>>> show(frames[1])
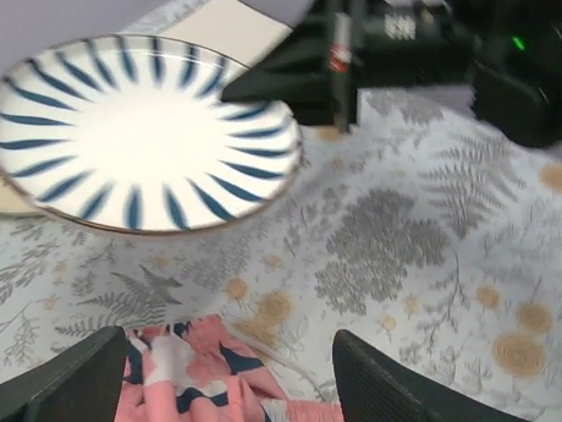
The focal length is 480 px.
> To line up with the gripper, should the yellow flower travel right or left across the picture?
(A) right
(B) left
B
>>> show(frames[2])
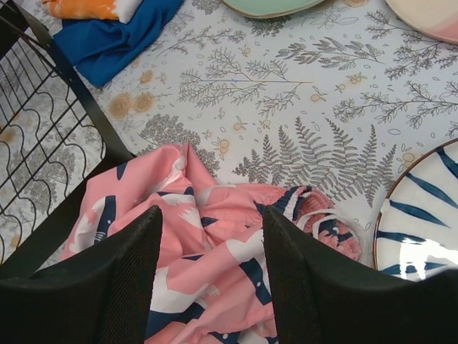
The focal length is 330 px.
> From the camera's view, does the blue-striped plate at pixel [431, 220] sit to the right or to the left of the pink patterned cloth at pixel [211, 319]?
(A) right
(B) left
A
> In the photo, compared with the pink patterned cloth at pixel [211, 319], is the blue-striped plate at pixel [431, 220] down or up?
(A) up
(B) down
A
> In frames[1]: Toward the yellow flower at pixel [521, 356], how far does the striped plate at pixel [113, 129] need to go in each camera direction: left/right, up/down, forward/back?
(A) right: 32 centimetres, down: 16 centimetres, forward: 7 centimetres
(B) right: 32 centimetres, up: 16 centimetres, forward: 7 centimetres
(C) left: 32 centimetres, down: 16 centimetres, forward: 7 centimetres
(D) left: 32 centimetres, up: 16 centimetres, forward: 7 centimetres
A
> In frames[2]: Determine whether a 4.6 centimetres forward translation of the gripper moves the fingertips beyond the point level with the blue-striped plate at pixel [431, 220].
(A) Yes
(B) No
B
